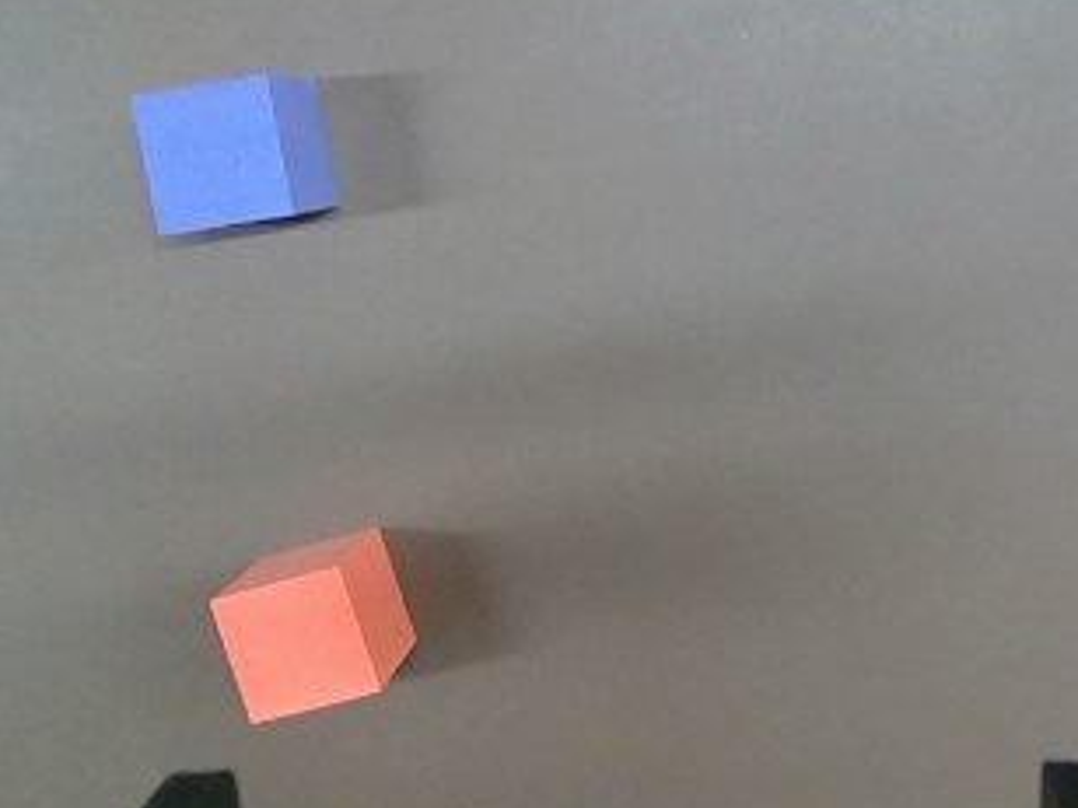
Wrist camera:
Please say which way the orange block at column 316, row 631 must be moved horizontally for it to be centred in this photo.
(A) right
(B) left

(A)

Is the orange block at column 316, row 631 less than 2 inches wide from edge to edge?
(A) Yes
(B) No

(B)

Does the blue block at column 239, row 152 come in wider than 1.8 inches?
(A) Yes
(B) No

(A)

